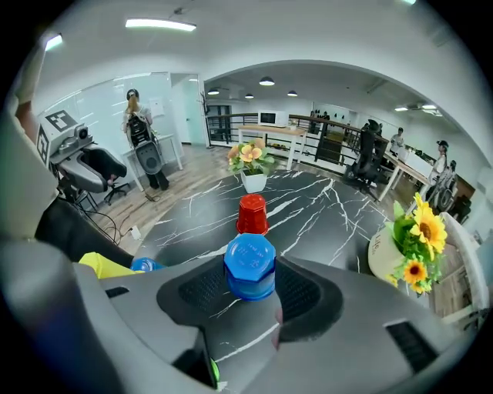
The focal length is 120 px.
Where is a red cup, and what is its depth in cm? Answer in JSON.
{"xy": [253, 215], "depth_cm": 21.8}
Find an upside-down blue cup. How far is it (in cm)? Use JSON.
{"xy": [249, 265], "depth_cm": 10.4}
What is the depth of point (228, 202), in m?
0.343
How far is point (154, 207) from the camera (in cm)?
144.5
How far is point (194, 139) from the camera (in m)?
3.674
